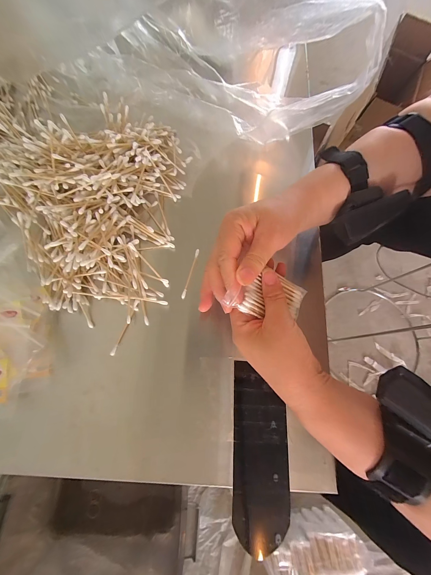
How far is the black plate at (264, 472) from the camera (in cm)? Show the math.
Edges: (256, 372), (256, 560)
Real size ≈ 20.4 cm
Size in the image = 560 − 372 = 188 px
Focal length ≈ 230 px
Depth = focal length × real size ÷ size in the image = 230 × 20.4 ÷ 188 = 25.0 cm
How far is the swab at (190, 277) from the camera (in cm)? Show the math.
Edges: (198, 249), (182, 299)
Real size ≈ 7.1 cm
Size in the image = √((198 − 182)² + (299 − 249)²) = 52 px
Depth = focal length × real size ÷ size in the image = 230 × 7.1 ÷ 52 = 31.4 cm
